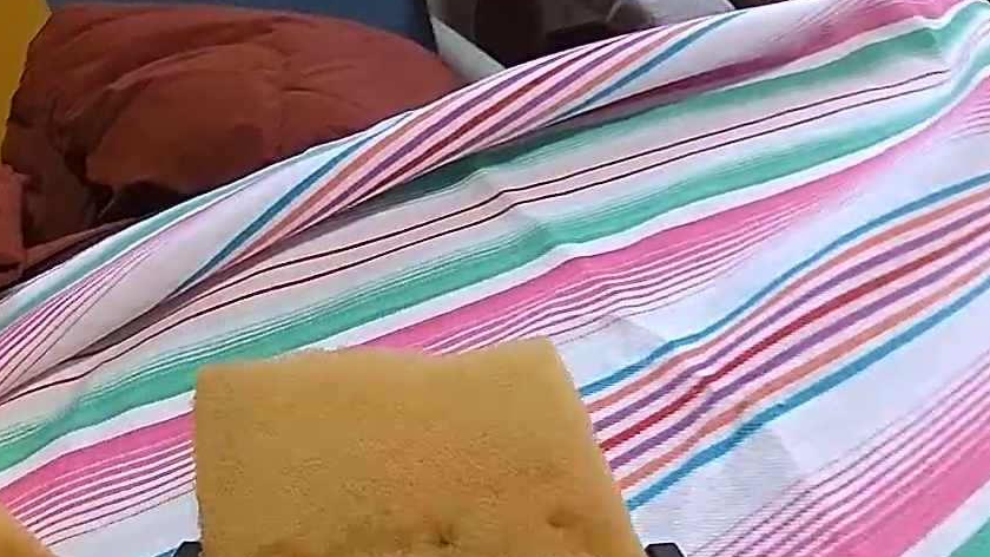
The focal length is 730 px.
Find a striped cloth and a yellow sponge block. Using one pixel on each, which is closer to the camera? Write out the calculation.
Striped cloth: pixel (974, 301), depth: about 14.9 cm
Yellow sponge block: pixel (414, 537), depth: about 10.3 cm
Compare the depths: 10.3 < 14.9
Closer to the camera: yellow sponge block
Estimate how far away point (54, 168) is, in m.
0.39
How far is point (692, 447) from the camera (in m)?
0.14
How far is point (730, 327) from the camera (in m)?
0.16
